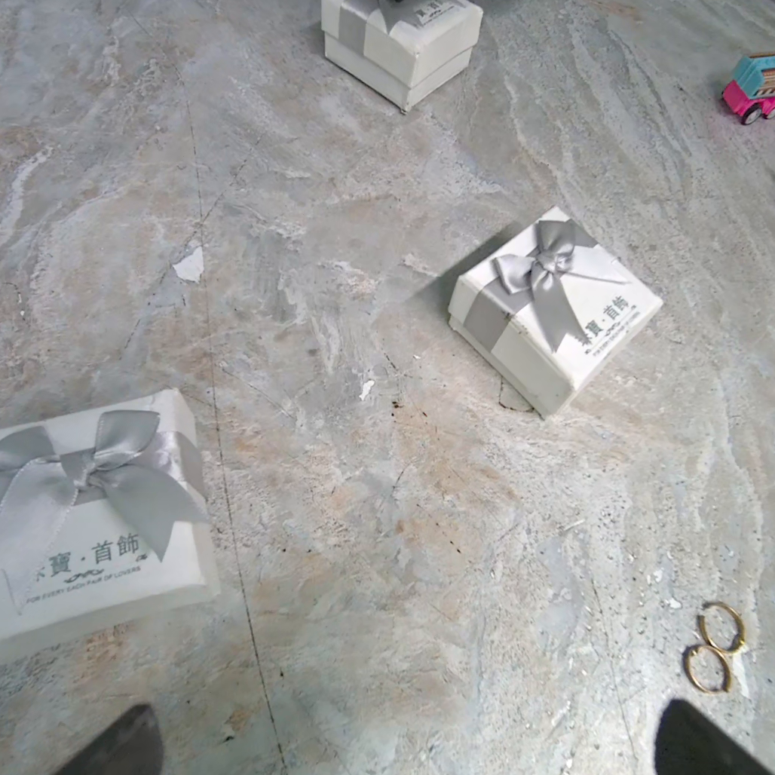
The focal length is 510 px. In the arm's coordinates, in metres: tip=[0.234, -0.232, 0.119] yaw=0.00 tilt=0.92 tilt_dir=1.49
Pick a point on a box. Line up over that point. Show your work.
Box: pixel (546, 304)
Spot straight below the gripper: (377, 702)
Error right in the image ≈ 0.073 m
Error up in the image ≈ 0.156 m
Image right, in the arm's axes = (cos(yaw), sin(yaw)) = (cos(0.00), sin(0.00)) = (1.000, 0.000)
Image up, in the arm's axes = (-sin(yaw), cos(yaw)) = (0.000, 1.000)
Move = error right × image right + error up × image up = 0.073 × (1.000, 0.000) + 0.156 × (0.000, 1.000) = (0.073, 0.156) m
Target = tip + move = (0.234, -0.232) + (0.073, 0.156) = (0.307, -0.076) m
Distance to move = √(0.073² + 0.156²) = 0.172 m
Lined up to begin with (within 0.02 m)? 0.172 ≥ 0.02, so no
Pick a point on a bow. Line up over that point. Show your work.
Bow: pixel (38, 481)
Spot straight below the gripper: (377, 702)
Error right in the image ≈ -0.120 m
Error up in the image ≈ 0.064 m
Image right, in the arm's axes = (cos(yaw), sin(yaw)) = (cos(0.00), sin(0.00)) = (1.000, 0.000)
Image up, in the arm's axes = (-sin(yaw), cos(yaw)) = (0.000, 1.000)
Move = error right × image right + error up × image up = -0.120 × (1.000, 0.000) + 0.064 × (0.000, 1.000) = (-0.120, 0.064) m
Target = tip + move = (0.234, -0.232) + (-0.120, 0.064) = (0.114, -0.168) m
Distance to move = √((-0.120)² + 0.064²) = 0.136 m
Lined up to begin with (within 0.02 m)? 0.136 ≥ 0.02, so no
